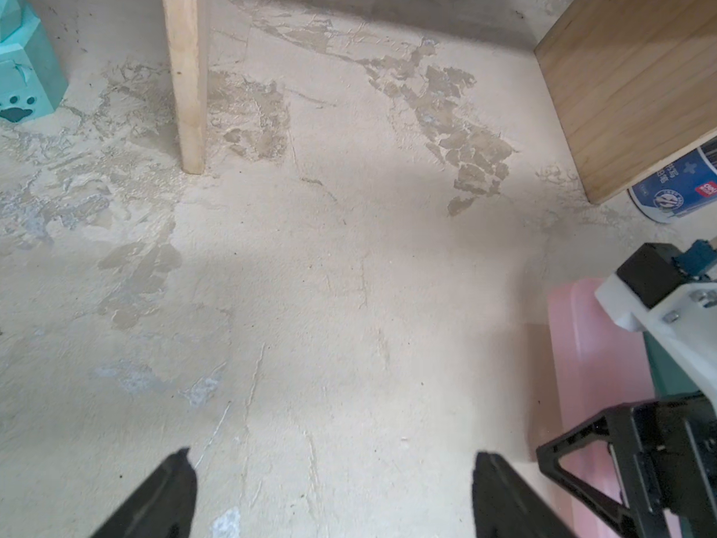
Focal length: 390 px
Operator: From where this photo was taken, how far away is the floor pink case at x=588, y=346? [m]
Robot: Somewhere near 0.282 metres.
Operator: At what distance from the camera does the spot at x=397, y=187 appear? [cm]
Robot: The spot at x=397, y=187 sits about 33.4 centimetres away.
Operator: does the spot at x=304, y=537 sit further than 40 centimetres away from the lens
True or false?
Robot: false
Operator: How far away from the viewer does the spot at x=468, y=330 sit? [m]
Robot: About 0.306 metres.
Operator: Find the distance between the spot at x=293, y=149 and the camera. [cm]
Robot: Roughly 31.3 centimetres from the viewpoint.
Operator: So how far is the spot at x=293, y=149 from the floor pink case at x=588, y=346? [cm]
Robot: Best guess: 25.8 centimetres.
